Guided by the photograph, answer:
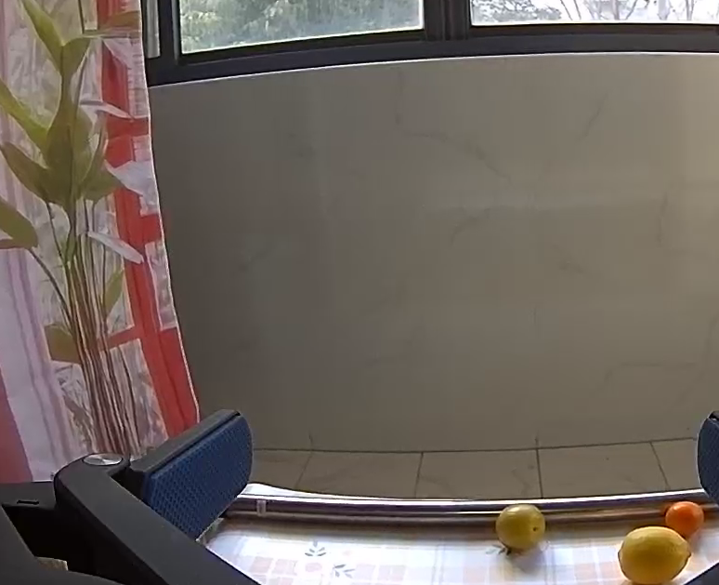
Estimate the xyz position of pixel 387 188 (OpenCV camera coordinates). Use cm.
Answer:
(6.4, -24.1, 160.9)

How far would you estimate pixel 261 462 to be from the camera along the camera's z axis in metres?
1.806

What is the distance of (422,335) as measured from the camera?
1695mm

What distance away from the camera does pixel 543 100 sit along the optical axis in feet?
4.858

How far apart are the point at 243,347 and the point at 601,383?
2.988ft

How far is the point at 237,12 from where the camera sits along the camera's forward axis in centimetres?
171.8

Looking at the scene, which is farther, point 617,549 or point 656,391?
point 656,391

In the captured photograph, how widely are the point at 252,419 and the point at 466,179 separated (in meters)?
0.852

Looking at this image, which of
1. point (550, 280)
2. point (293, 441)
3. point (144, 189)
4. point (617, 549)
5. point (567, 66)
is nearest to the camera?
point (617, 549)

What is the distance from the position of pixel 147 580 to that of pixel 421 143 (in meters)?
1.544

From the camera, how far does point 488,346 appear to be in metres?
1.672

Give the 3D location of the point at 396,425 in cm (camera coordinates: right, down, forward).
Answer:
(8.9, 34.2, 177.9)

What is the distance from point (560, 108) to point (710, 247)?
1.612 feet

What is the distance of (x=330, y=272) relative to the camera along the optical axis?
1695 millimetres

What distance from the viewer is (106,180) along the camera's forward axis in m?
0.988

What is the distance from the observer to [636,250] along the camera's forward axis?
1.536m

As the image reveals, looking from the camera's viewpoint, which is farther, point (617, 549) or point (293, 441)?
point (293, 441)

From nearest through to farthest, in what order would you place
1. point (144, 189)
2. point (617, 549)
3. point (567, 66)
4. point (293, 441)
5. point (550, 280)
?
point (617, 549) < point (144, 189) < point (567, 66) < point (550, 280) < point (293, 441)

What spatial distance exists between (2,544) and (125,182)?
3.371 ft

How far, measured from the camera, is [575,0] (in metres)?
1.549

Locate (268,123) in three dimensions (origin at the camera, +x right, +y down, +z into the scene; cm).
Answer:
(-22.2, -39.7, 162.2)

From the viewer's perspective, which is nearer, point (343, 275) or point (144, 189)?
point (144, 189)

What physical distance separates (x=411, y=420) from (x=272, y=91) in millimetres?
883
